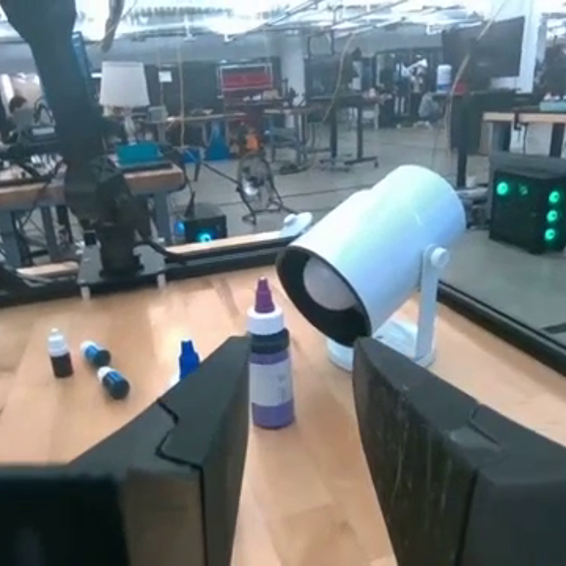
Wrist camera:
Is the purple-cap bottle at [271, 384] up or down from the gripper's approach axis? down
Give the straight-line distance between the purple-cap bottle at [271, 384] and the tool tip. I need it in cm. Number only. 28.3
